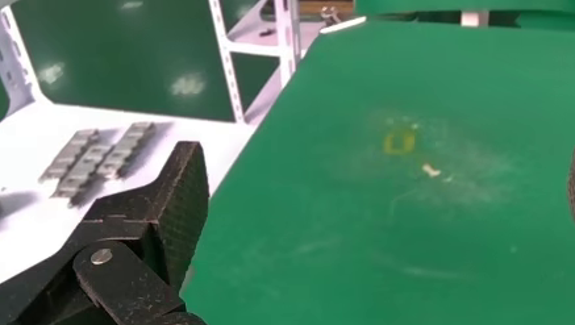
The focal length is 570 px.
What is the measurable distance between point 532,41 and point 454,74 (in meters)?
0.15

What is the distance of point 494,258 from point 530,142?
0.551 ft

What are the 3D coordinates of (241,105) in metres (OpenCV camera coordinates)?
(-0.155, -0.200, 2.020)

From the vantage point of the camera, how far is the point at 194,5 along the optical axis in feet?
9.60

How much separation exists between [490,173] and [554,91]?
17.9cm

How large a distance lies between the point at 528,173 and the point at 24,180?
24.83 inches

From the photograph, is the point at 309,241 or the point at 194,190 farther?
the point at 309,241

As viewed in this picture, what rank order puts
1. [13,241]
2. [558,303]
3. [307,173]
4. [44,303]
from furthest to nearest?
[13,241] > [307,173] > [558,303] > [44,303]

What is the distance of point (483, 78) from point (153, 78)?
6.272ft

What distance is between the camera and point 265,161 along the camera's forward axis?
1.916ft

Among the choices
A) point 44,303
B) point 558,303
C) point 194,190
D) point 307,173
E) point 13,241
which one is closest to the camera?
point 44,303

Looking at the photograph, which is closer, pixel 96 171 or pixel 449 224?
pixel 449 224

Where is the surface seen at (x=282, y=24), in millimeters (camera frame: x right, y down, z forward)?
(-5, -180, 739)

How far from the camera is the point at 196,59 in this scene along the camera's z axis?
250.0 centimetres

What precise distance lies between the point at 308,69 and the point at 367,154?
19.1cm

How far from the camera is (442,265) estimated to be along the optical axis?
0.46 metres

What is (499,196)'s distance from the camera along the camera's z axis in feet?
1.68

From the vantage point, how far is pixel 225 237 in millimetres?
507

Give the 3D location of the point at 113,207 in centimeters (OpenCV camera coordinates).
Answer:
(-3.7, 0.9, 12.9)

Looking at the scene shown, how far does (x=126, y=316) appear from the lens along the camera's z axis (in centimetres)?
9.6

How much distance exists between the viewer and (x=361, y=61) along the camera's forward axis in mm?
729

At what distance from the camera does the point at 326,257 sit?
47.9 centimetres

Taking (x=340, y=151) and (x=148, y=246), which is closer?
(x=148, y=246)
